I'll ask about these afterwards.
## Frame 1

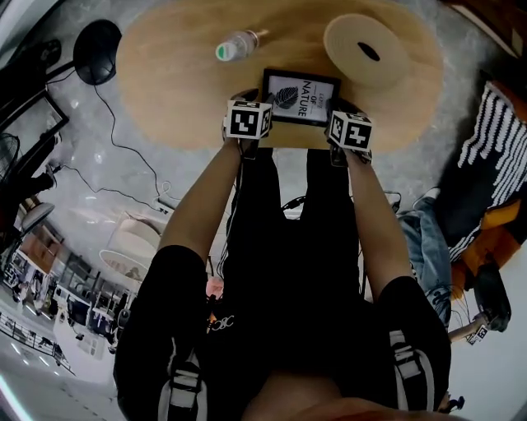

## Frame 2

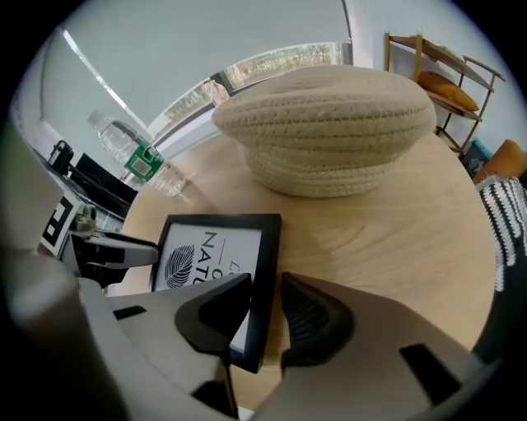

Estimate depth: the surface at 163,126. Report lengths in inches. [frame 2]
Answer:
approx. 37.9 inches
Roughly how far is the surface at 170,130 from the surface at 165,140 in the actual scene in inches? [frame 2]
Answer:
approx. 4.9 inches
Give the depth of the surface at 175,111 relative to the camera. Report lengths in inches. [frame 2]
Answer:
approx. 35.2 inches
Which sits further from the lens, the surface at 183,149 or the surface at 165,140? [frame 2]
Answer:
the surface at 165,140
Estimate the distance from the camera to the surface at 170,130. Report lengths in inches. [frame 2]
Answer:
approx. 40.9 inches
